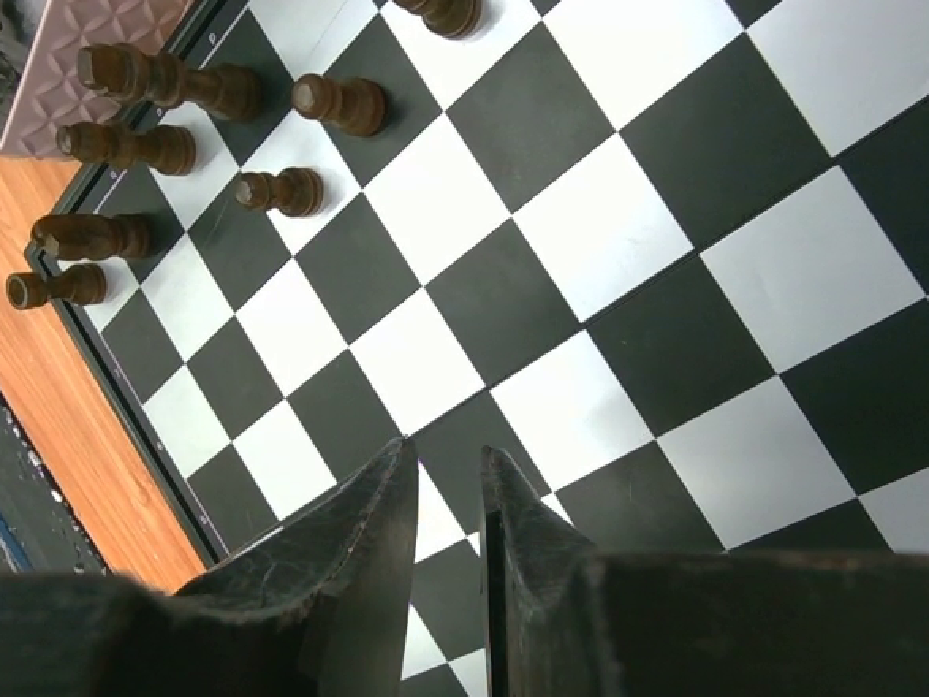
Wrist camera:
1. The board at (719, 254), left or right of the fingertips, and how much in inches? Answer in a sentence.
Seen from the wrist camera, the board is offset from the fingertips by 2.6 in to the right.
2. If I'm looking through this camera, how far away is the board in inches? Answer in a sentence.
From where the picture was taken, the board is about 6.6 in away.
